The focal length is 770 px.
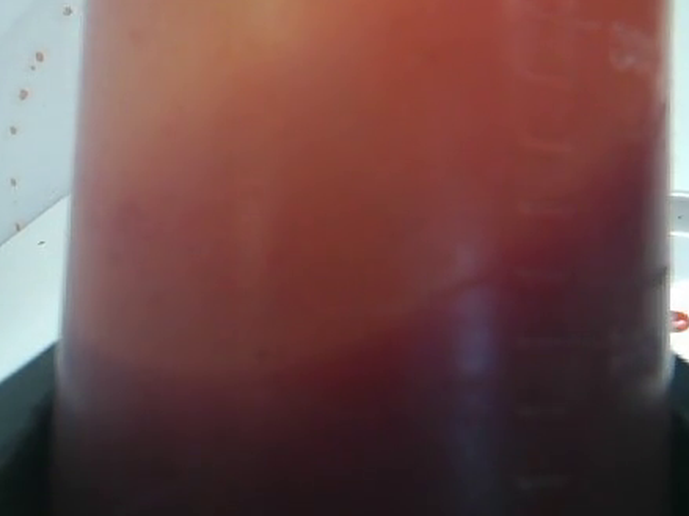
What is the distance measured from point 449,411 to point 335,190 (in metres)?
0.023

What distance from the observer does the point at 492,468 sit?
75 mm

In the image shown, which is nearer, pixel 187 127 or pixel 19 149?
pixel 187 127

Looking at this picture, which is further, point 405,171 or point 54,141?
point 54,141

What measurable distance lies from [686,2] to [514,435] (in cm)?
51.6

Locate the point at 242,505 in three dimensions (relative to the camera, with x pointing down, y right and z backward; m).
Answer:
(0.023, -0.009, -0.074)

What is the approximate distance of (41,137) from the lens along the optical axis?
0.518 m

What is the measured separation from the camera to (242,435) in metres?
0.073

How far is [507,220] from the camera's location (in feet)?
0.239

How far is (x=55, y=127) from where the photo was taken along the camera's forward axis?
1.724 ft

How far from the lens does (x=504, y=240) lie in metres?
0.073

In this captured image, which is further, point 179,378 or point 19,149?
point 19,149

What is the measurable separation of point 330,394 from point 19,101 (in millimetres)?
491

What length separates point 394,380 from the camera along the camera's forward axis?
0.236 feet

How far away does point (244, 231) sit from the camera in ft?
0.235

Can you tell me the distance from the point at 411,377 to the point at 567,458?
0.018m

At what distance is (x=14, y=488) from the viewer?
81 millimetres

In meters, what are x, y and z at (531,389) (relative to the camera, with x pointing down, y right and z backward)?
(0.012, 0.018, -0.075)

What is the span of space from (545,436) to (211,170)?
1.60 inches

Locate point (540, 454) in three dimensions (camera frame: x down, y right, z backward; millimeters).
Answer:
(18, 19, -76)
